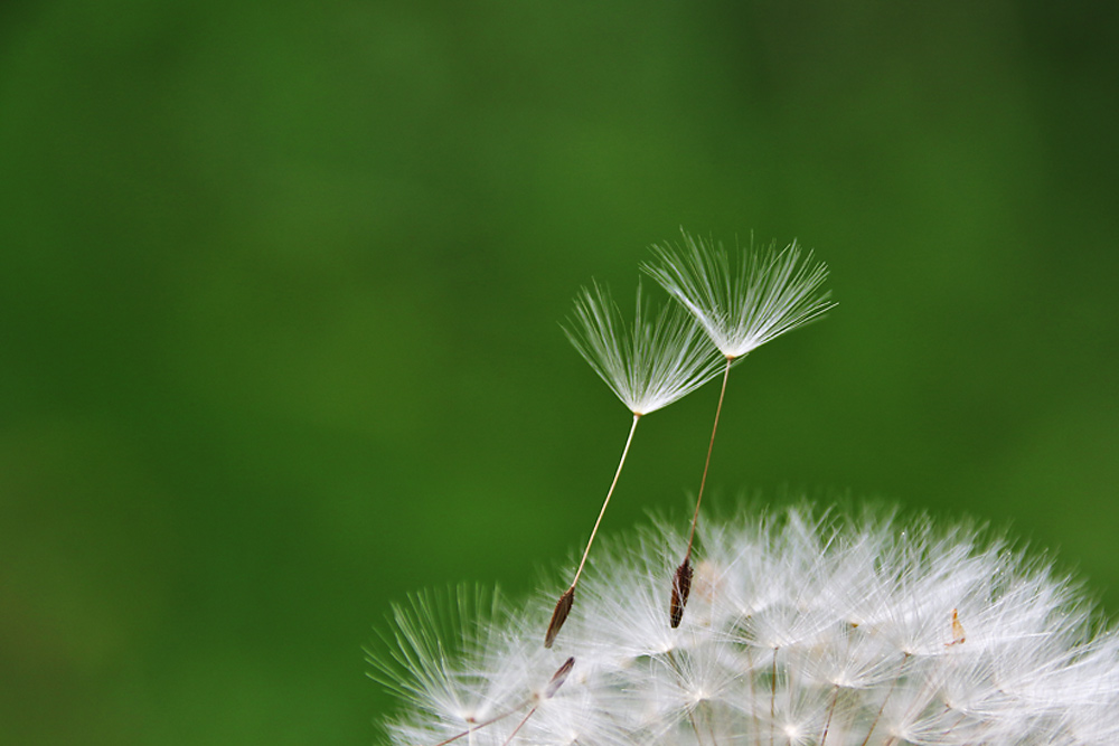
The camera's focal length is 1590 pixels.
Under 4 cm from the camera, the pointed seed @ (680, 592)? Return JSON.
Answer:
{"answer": false}
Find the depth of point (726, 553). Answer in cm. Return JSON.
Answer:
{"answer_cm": 8.8}
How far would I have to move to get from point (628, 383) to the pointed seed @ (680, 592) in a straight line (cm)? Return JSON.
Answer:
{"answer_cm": 1.0}
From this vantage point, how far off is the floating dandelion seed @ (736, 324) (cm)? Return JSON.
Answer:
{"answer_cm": 7.5}
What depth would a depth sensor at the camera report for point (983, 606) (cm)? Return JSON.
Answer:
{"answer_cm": 8.1}
